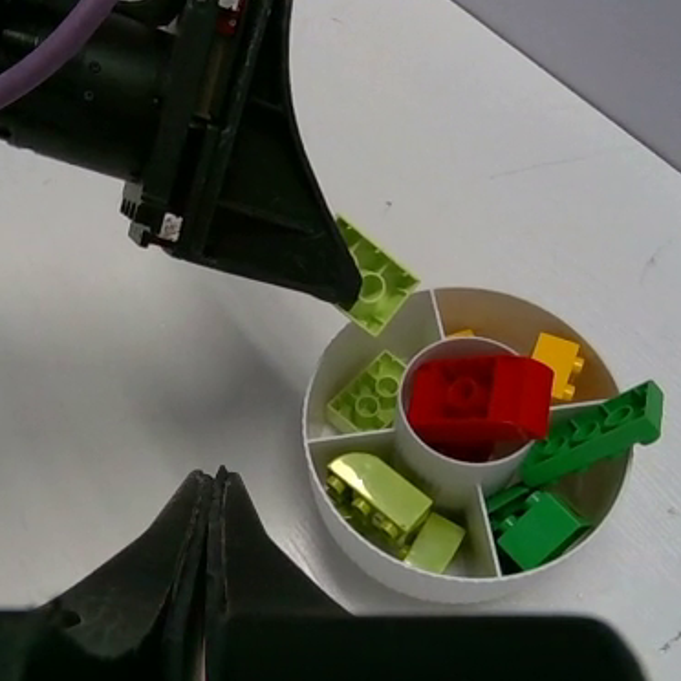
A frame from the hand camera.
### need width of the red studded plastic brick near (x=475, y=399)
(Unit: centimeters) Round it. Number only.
4

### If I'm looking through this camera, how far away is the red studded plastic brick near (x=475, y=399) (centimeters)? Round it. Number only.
30

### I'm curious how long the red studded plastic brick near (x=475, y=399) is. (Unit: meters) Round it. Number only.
0.06

